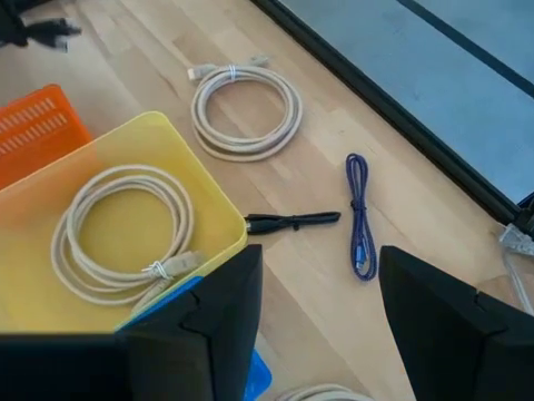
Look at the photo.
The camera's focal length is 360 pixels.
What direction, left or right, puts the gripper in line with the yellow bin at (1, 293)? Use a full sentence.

To bring the tool in line with the yellow bin at (1, 293), nudge it left.

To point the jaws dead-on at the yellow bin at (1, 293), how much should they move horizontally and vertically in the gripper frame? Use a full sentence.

The sideways and vertical offset from the gripper's axis to the yellow bin at (1, 293) is 31.2 cm left and 16.8 cm down.

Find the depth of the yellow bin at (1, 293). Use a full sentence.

The distance between the lens and the yellow bin at (1, 293) is 37.2 cm.

